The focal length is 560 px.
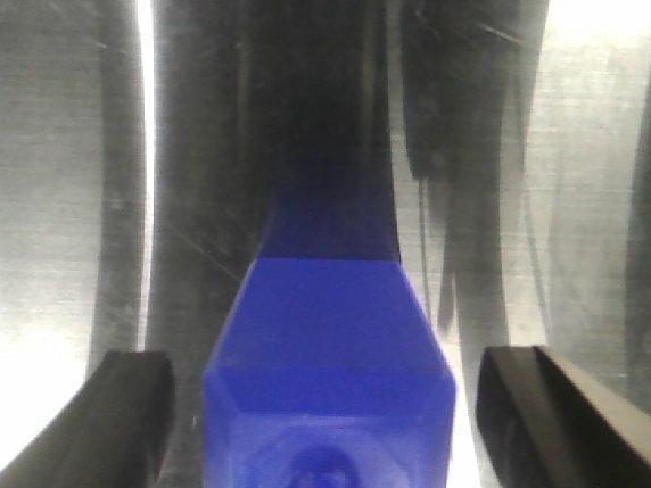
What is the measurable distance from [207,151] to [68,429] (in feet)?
0.30

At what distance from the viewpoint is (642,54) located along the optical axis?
0.499ft

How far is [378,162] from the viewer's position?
0.16 metres

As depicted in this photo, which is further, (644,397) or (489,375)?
(644,397)

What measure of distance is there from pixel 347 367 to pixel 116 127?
0.318 feet

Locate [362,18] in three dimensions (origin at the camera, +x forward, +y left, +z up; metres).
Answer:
(0.149, -0.010, 0.060)

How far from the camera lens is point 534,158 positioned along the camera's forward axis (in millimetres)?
158

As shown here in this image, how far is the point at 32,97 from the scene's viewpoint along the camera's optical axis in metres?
0.15

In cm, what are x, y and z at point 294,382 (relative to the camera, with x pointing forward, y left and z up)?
(10.0, 0.5, -2.4)

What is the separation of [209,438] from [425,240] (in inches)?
3.44

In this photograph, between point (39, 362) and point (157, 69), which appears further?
point (39, 362)

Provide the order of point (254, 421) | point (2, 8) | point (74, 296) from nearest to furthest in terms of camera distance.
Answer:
point (254, 421) → point (2, 8) → point (74, 296)

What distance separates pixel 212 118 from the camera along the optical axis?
155 millimetres

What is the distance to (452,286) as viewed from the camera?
0.17 m

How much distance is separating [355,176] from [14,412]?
128 millimetres

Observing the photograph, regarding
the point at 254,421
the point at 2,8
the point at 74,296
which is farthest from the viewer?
the point at 74,296

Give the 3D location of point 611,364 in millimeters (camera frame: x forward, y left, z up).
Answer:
(175, -88, -37)

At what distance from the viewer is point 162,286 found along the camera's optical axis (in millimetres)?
166

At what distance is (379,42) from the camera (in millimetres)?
150

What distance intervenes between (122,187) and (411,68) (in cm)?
8.6

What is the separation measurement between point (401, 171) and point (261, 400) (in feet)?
0.28

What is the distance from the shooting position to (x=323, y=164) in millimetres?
158

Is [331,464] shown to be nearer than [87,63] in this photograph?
Yes
